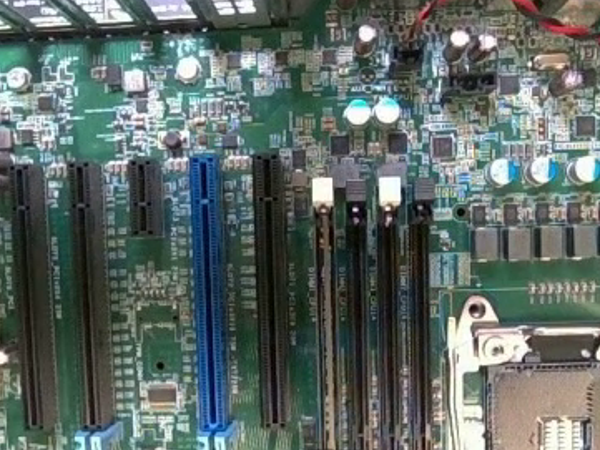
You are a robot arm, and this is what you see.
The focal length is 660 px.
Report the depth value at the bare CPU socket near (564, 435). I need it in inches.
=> roughly 8.4 in
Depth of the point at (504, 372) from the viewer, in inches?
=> roughly 8.4 in
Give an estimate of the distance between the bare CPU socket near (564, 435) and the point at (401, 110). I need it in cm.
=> roughly 12.1 cm
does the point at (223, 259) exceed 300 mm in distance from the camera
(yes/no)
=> no
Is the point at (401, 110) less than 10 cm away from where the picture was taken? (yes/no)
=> no
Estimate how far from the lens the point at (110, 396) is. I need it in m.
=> roughly 0.220 m
